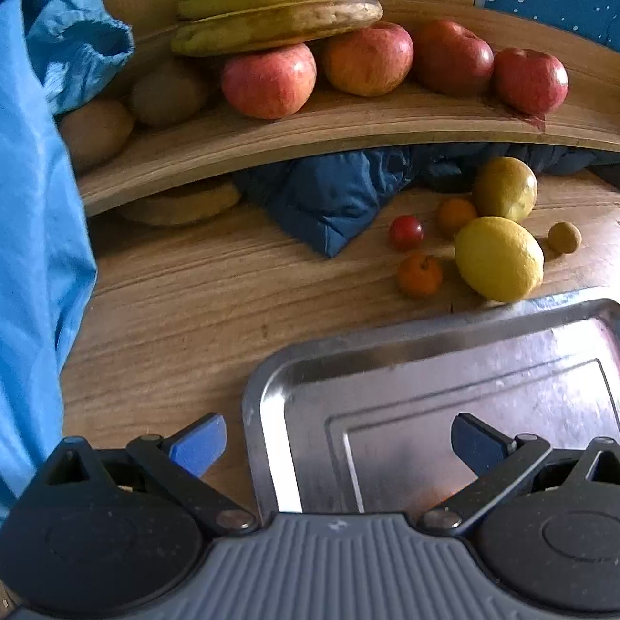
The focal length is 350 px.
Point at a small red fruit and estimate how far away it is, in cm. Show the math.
Pixel: (406, 232)
Opposite edges: (388, 239), (422, 226)
Size in pixels = √((422 − 388)² + (239 − 226)²) = 36 px
True size ≈ 2.5 cm
Depth = focal length × true size / size in pixels = 350 × 2.5 / 36 = 24.3 cm
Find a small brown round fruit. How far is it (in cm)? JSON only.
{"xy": [563, 236], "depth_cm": 23.5}
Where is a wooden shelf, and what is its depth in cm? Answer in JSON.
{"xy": [383, 124], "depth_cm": 20.7}
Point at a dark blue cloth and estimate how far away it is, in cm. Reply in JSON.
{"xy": [330, 201], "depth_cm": 22.8}
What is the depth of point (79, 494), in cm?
5.6
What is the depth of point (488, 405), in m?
0.200
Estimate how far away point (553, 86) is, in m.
0.185
